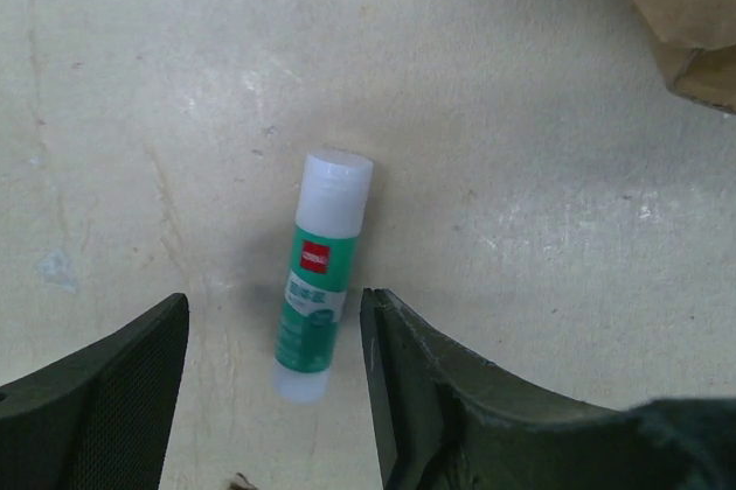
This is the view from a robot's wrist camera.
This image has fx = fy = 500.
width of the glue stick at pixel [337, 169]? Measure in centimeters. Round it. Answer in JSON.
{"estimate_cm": 2}

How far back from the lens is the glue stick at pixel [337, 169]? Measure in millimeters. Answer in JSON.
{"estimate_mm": 143}

